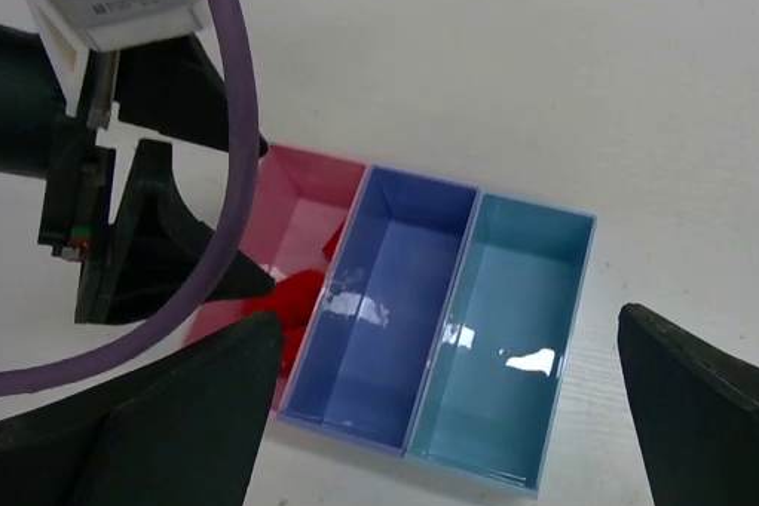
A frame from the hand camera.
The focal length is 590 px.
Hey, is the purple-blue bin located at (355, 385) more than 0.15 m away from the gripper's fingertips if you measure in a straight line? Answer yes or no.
yes
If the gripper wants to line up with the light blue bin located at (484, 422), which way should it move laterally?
right
